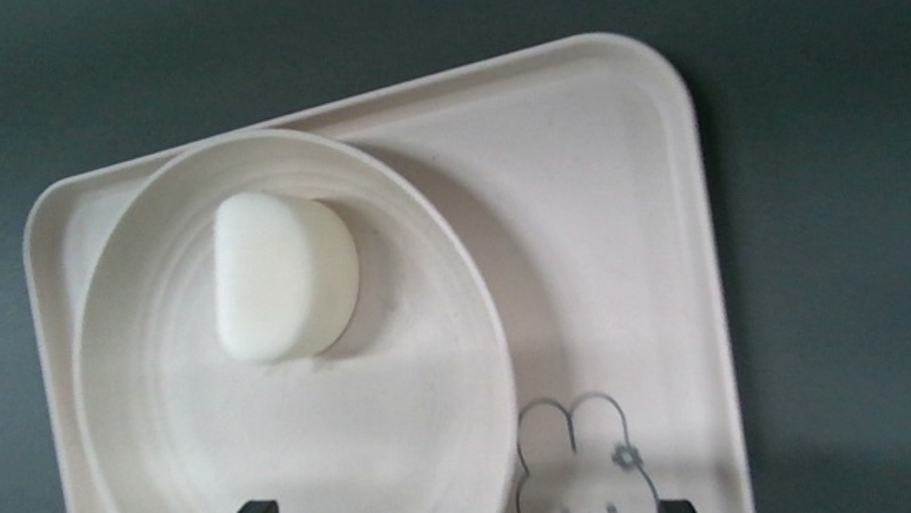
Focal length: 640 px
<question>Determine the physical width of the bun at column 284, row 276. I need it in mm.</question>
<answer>49 mm.</answer>
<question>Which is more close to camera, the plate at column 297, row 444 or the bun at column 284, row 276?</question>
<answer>The bun.</answer>
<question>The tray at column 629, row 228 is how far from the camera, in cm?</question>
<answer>21.6 cm.</answer>
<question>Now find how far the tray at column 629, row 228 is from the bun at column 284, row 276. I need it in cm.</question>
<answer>11.7 cm.</answer>
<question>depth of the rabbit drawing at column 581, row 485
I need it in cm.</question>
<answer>22.6 cm.</answer>
